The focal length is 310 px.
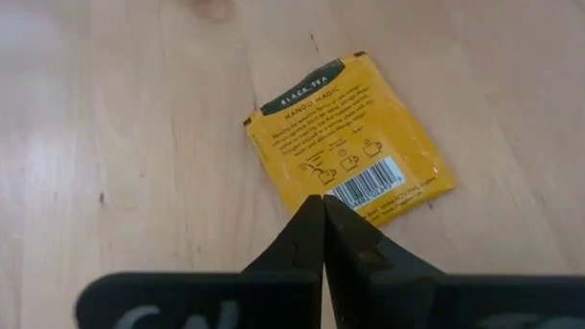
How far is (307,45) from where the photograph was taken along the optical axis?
154 millimetres

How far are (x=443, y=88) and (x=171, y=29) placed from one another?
148 millimetres

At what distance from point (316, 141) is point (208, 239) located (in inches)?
2.57

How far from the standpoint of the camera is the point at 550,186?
0.377 feet

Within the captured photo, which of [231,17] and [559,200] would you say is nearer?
[559,200]

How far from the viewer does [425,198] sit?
0.392ft

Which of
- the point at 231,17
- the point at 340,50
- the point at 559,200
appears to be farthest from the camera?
the point at 231,17

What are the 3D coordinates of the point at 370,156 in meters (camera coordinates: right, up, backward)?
(0.031, 0.003, -0.126)

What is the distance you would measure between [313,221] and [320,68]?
0.09 m

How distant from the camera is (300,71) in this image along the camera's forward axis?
151mm

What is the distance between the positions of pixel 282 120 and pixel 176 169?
0.191ft

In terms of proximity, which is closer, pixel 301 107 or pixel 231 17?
pixel 301 107

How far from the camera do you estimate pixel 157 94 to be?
0.547 ft

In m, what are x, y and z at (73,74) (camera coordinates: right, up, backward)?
(-0.133, 0.055, -0.185)

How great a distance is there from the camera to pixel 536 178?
0.382 feet

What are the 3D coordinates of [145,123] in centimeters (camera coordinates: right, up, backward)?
(-7.8, 2.2, -16.3)

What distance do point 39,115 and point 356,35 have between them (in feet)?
0.62

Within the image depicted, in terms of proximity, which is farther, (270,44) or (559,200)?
(270,44)

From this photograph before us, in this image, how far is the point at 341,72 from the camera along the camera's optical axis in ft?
0.47

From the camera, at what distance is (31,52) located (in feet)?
0.65

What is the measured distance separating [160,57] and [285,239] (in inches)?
5.71

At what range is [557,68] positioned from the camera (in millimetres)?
125

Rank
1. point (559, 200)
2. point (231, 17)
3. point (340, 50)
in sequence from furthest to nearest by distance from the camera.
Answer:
point (231, 17), point (340, 50), point (559, 200)
